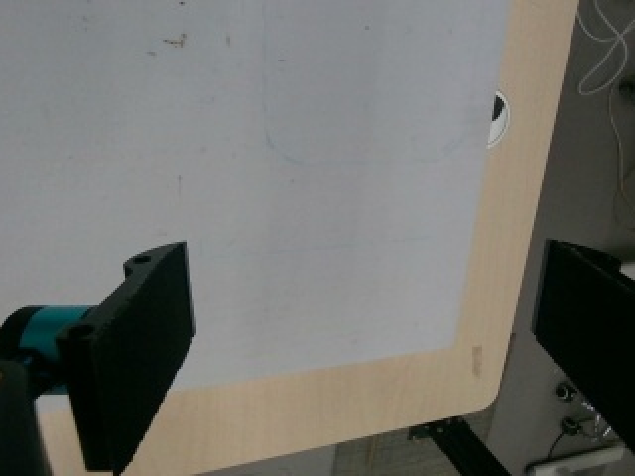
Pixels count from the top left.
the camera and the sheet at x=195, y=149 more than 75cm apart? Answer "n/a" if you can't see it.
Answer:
No.
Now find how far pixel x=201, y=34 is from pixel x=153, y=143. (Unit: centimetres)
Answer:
Roughly 8.1cm.
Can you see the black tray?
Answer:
No.
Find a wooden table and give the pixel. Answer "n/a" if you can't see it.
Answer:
x=493, y=246
